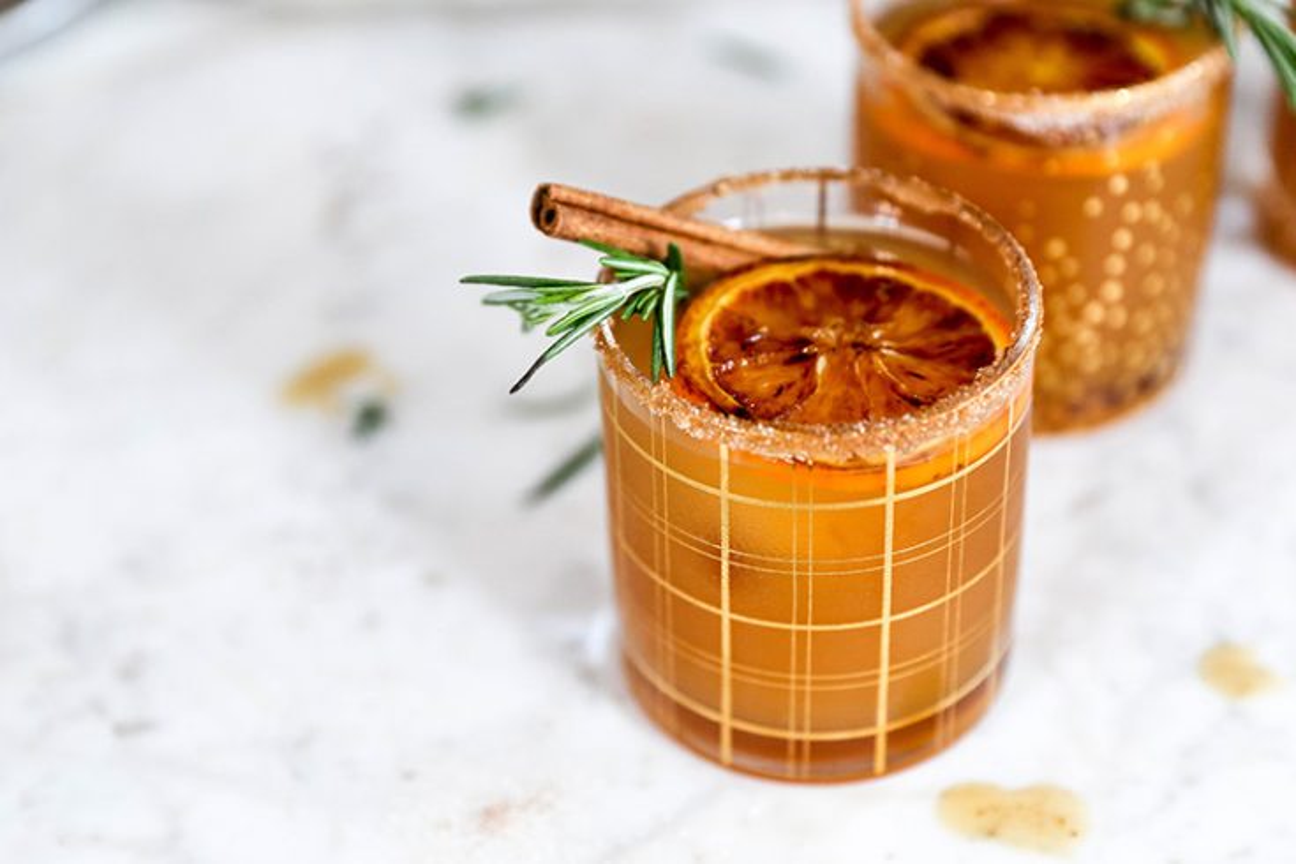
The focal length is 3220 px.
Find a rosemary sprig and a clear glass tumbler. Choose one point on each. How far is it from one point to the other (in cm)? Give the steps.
Rosemary sprig: pixel (596, 302), depth ≈ 61.0 cm
Clear glass tumbler: pixel (826, 519), depth ≈ 59.8 cm
Gap in the image plane ≈ 5.9 cm
Depth gap = 61.0 - 59.8 = 1.2 cm
Total distance = √(gap in the image plane² + depth gap²) = √(5.9² + 1.2²) = 6.0 cm
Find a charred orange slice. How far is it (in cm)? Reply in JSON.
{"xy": [833, 339], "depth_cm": 62.3}
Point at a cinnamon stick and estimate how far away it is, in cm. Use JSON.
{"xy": [651, 230], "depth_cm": 63.1}
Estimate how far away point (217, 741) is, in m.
0.654
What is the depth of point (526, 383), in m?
0.720
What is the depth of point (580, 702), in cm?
66.3
